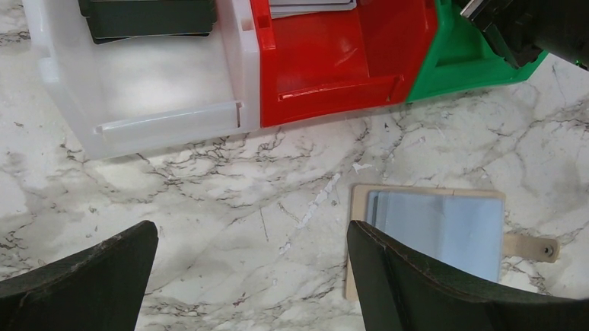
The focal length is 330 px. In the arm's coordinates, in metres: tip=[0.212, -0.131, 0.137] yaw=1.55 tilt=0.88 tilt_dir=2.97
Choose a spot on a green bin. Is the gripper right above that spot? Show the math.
Green bin: pixel (462, 66)
Going straight down, the gripper lands at: (232, 208)
Gap right in the picture ~ 0.174 m
Gap up in the picture ~ 0.112 m
Picture right, in the arm's axes = (cos(yaw), sin(yaw)) = (cos(1.55), sin(1.55)) = (0.021, 1.000)
Picture up, in the arm's axes = (-sin(yaw), cos(yaw)) = (-1.000, 0.021)
Move = gap right * picture right + gap up * picture up = 0.174 * (0.021, 1.000) + 0.112 * (-1.000, 0.021) = (-0.108, 0.176) m
Target = tip + move = (0.212, -0.131) + (-0.108, 0.176) = (0.104, 0.045) m
Length of the move = sqrt((-0.108)**2 + 0.176**2) = 0.206 m
Lined up (within 0.02 m)? 0.206 >= 0.02, so no
